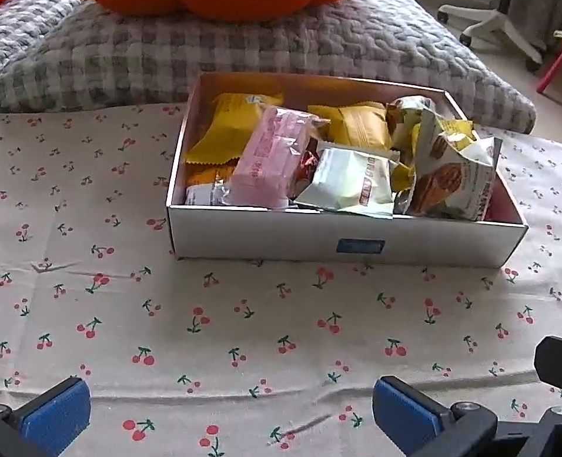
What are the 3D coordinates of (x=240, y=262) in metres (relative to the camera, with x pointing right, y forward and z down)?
(-0.027, 0.296, 0.023)

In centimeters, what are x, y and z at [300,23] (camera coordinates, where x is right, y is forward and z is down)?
(2.7, 44.9, -22.7)

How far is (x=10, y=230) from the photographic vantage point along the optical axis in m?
0.302

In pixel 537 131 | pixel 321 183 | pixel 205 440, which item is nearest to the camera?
pixel 205 440

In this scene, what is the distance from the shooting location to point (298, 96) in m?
0.413

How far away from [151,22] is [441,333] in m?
0.412

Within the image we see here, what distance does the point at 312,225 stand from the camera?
27.3cm

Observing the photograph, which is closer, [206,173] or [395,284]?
[395,284]

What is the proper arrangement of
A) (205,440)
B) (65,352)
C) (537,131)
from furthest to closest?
(537,131), (65,352), (205,440)

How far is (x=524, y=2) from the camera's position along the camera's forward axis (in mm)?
1654

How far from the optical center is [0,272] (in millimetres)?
273

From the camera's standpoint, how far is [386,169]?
0.979 ft

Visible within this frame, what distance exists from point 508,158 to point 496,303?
0.212 m

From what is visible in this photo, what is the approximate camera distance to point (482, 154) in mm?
276

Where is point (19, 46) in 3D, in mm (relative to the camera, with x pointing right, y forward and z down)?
(-349, 490, -266)

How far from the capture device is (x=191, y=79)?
427 millimetres

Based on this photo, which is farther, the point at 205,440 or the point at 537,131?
the point at 537,131

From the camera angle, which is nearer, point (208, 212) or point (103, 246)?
point (208, 212)

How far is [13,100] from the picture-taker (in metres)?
0.404

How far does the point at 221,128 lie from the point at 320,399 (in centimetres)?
20.7

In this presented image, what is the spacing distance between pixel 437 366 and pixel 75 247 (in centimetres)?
26.2

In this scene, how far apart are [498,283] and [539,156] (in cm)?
23.3

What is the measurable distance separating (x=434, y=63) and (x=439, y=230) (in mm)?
264
